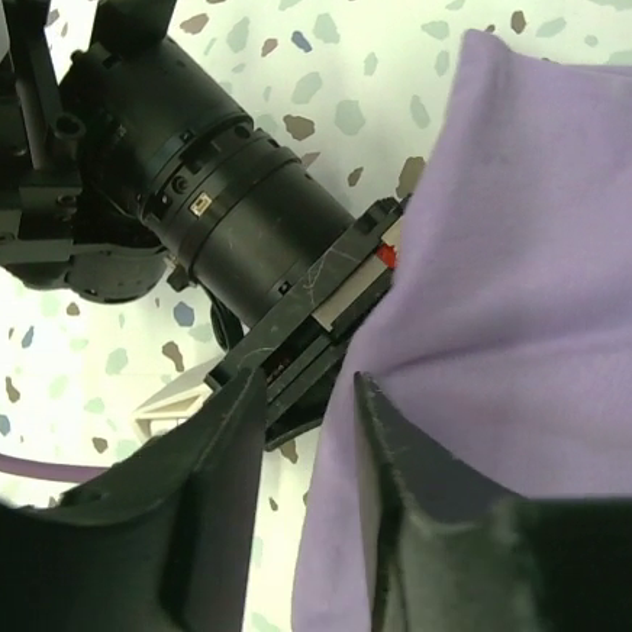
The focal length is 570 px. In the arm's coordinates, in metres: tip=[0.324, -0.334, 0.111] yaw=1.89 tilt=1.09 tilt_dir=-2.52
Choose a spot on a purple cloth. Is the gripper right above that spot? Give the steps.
Purple cloth: pixel (583, 326)
Spot straight below the gripper: (434, 383)
Gap right in the image ≈ 0.063 m
Gap up in the image ≈ 0.017 m
Image right, in the arm's axes = (cos(yaw), sin(yaw)) = (cos(1.89), sin(1.89)) = (-0.314, 0.949)
Image up, in the arm's axes = (-sin(yaw), cos(yaw)) = (-0.949, -0.314)
Move = gap right × image right + gap up × image up = 0.063 × (-0.314, 0.949) + 0.017 × (-0.949, -0.314) = (-0.036, 0.054) m
New position = tip + move = (0.324, -0.334) + (-0.036, 0.054) = (0.288, -0.280) m
Distance to move = √((-0.036)² + 0.054²) = 0.065 m
Lined up (within 0.02 m)? 0.065 ≥ 0.02, so no
